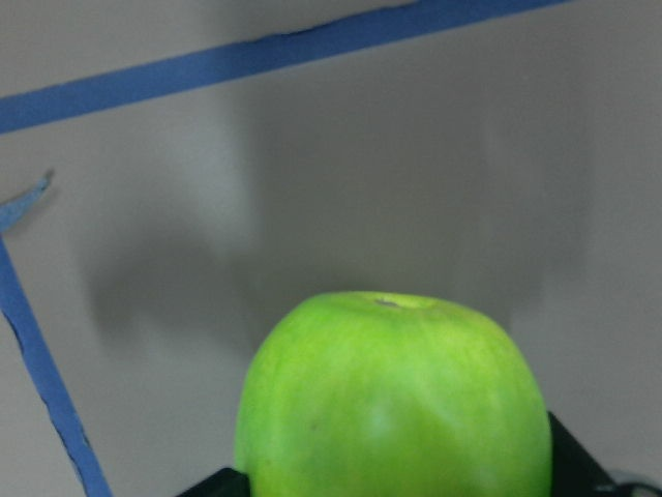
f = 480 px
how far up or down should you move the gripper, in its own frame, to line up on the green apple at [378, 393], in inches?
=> 0.9 up
